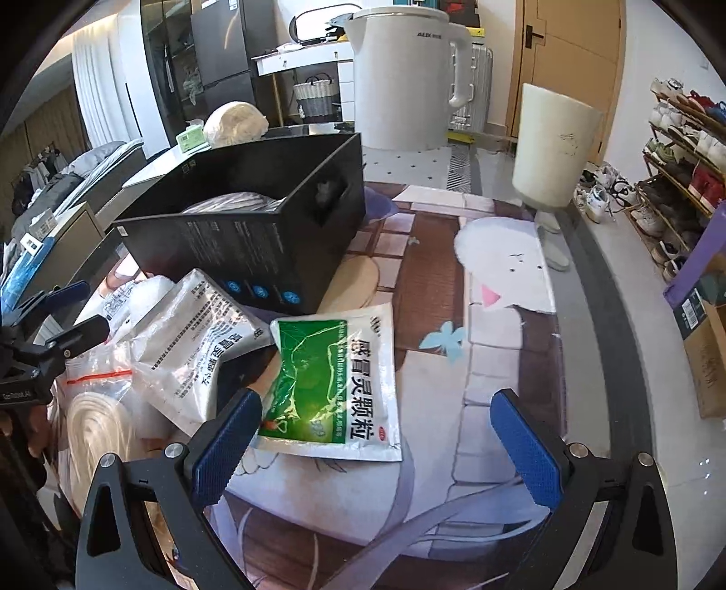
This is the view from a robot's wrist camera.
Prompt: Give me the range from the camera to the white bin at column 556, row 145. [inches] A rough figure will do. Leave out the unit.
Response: 7

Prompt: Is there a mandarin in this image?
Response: no

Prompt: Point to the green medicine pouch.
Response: column 331, row 386

